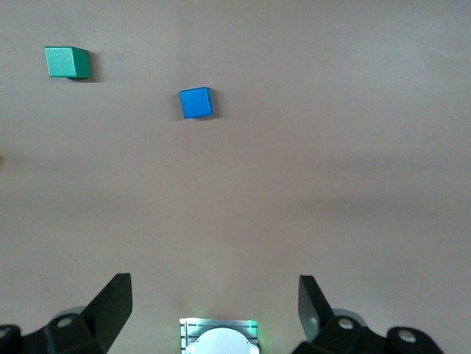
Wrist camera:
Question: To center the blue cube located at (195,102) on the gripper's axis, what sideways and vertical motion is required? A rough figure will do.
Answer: It's 6 centimetres left and 15 centimetres up in the gripper's frame.

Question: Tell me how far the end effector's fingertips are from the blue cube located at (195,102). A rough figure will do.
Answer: About 41 centimetres straight-line.

